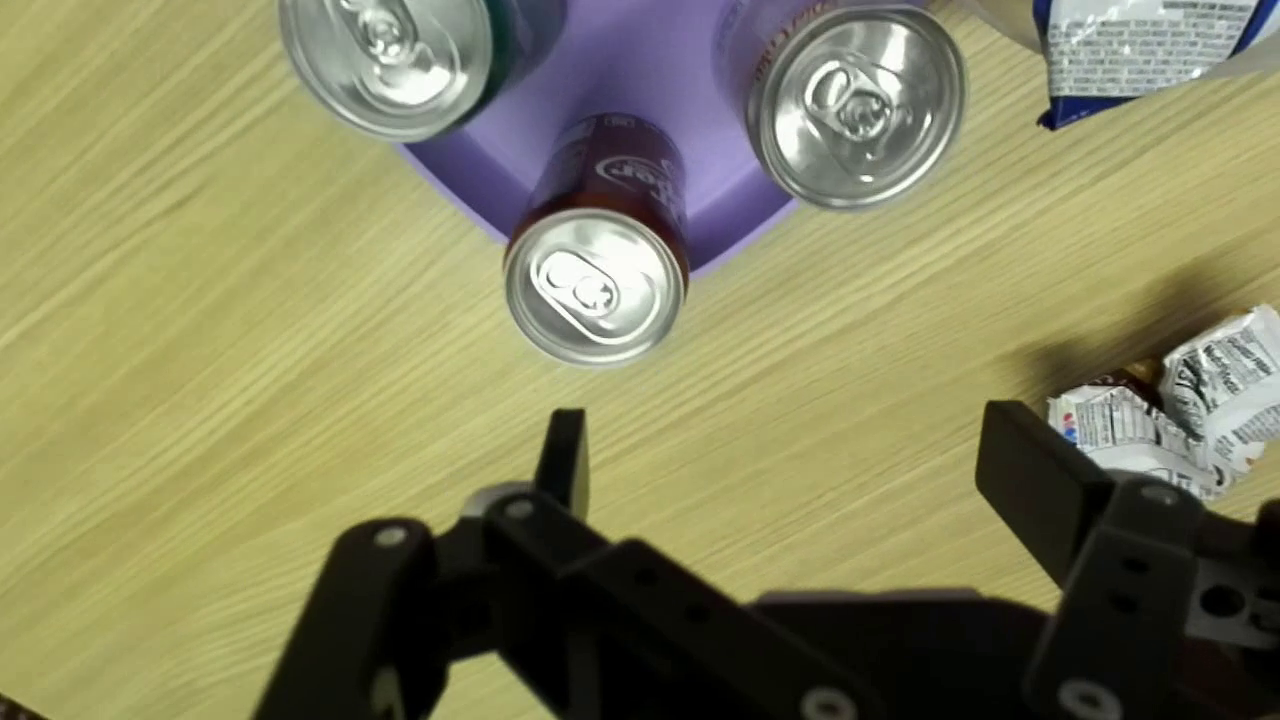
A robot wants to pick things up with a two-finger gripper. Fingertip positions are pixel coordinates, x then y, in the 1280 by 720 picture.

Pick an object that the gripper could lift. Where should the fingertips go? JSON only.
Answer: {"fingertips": [[482, 223], [714, 270]]}

